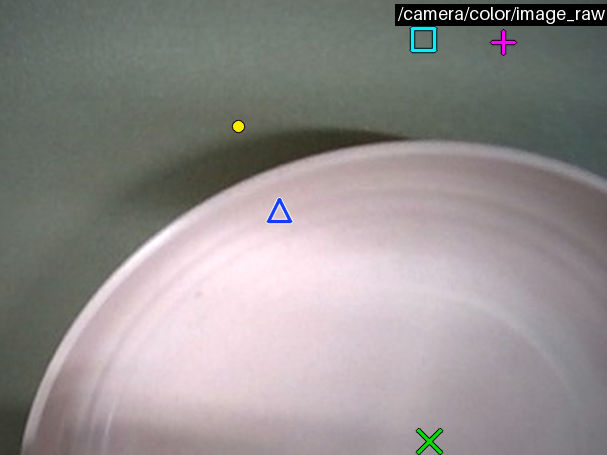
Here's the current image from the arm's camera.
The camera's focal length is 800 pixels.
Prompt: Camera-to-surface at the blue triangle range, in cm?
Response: I'd say 20.6 cm.

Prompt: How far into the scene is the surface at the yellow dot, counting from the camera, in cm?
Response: Somewhere near 20.7 cm.

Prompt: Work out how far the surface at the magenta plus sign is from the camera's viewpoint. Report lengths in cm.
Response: About 21.3 cm.

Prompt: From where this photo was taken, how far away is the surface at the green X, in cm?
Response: I'd say 23.1 cm.

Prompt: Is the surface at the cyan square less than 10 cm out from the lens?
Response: No

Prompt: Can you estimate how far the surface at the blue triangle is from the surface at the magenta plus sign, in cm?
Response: Roughly 6.9 cm.

